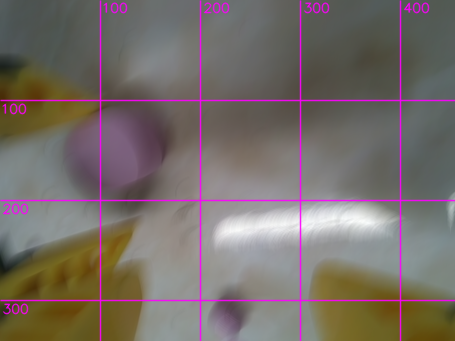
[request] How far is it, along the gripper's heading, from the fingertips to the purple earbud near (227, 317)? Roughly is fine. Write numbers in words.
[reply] four centimetres
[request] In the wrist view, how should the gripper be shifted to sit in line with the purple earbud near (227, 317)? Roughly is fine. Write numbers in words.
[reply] left by zero centimetres, then down by seven centimetres
